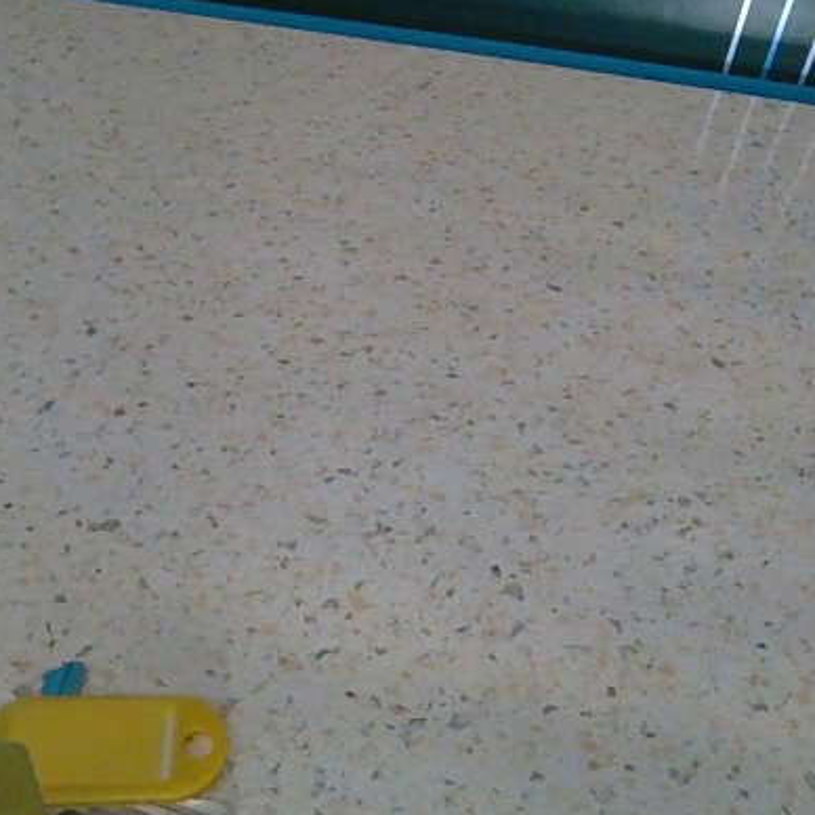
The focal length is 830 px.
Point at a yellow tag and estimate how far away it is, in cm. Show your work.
Location: (103, 750)
Edge pixels: (103, 696), (103, 805)
Size in pixels = 805 - 696 = 109 px
True size ≈ 2.2 cm
Distance from the camera = focal length × true size / size in pixels = 830 × 2.2 / 109 = 16.8 cm
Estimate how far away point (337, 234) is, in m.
0.282
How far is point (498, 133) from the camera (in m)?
0.331
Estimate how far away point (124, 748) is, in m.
0.161
